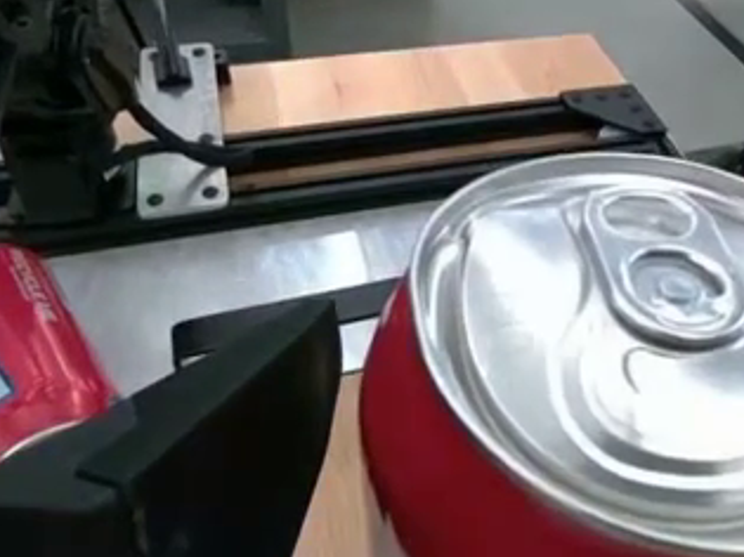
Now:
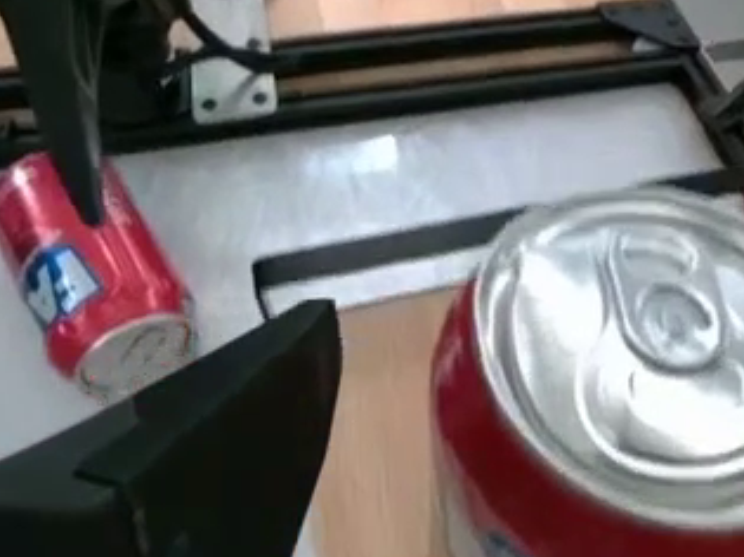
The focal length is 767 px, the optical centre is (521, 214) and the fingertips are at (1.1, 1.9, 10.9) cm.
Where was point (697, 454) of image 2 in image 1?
[726, 455]
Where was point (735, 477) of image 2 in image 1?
out of view
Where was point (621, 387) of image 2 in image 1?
[612, 374]
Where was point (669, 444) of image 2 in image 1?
[686, 444]
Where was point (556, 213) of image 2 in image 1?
[516, 182]
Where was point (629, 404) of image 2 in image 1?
[625, 395]
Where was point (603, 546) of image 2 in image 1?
out of view
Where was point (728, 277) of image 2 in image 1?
[737, 244]
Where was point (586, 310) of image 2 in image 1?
[560, 287]
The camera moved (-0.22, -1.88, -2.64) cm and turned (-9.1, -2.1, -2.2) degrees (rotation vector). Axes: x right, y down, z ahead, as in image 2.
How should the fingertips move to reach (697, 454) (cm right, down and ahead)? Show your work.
In image 1: (726, 455)
Lens distortion: small
Corrected for the turn = (726, 455) rotated by (9.1, 2.1, 2.2) degrees = (741, 336)
Disparity in y = 336 − 454 = -118 px
Pixels from centre = 336 − 214 = 122 px
Depth = (focal length × move down − pixels from centre × move ahead) ÷ disparity = (767 × (-1.88) − 122 × (-2.64)) ÷ (-118) = (-1441.96 − (-322.08)) ÷ (-118) = -1119.88 ÷ (-118) = 9.5 cm
Right of the camera = (x − centre x) × depth ÷ focal length = (697 − 521) × 9.5 ÷ 767 = 2.2 cm
Down from the camera = (y − centre y) × depth ÷ focal length = (454 − 214) × 9.5 ÷ 767 = 3.0 cm
Offset = (right, down, depth) − fingertips = (2.2, 3.0, 9.5) − (1.1, 1.9, 10.9) = (1.1, 1.1, -1.4) cm
Between the fingers? yes
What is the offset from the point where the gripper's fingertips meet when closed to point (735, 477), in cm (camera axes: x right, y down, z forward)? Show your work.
In image 1: out of view, so can't triangulate
Estimated depth ≈ 9.6 cm
Right of the camera = (x − centre x) × depth ÷ focal length = (735 − 521) × 9.6 ÷ 767 = 2.7 cm
Down from the camera = (y − centre y) × depth ÷ focal length = (477 − 214) × 9.6 ÷ 767 = 3.3 cm
Offset = (right, down, depth) − fingertips = (2.7, 3.3, 9.6) − (1.1, 1.9, 10.9) = (1.6, 1.4, -1.3) cm
Between the fingers? yes
